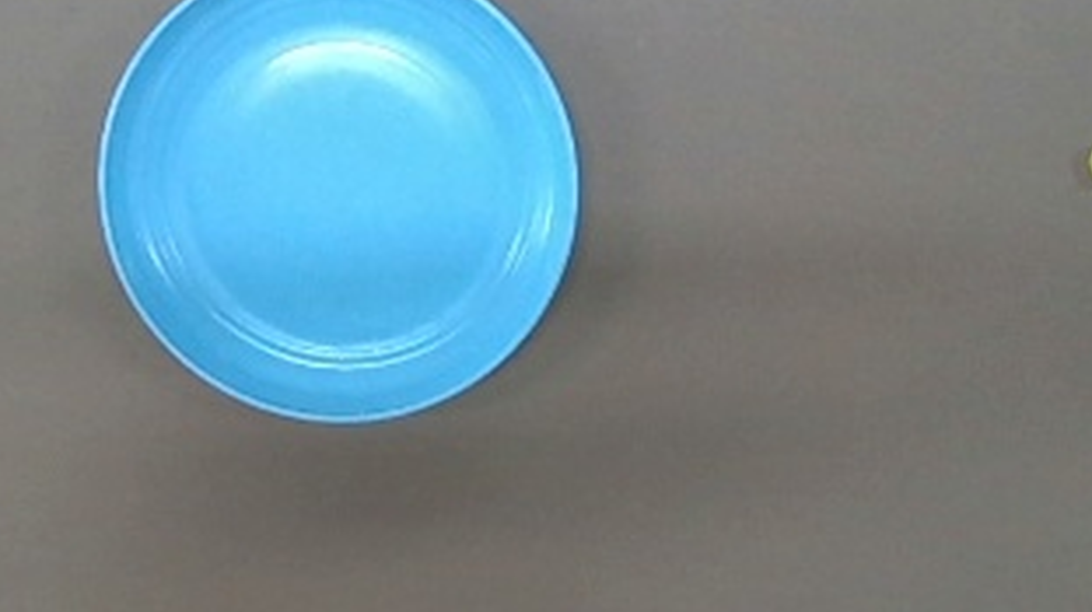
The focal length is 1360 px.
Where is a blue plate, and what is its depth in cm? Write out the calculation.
Position in the image: (341, 155)
Edge pixels: (99, 185), (575, 185)
Size in the image = 575 − 99 = 476 px
Physical size ≈ 19.5 cm
Depth = focal length × physical size / size in the image = 1360 × 19.5 / 476 = 55.7 cm
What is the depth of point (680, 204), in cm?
57.6
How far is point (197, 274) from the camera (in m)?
0.578
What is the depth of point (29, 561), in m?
0.619
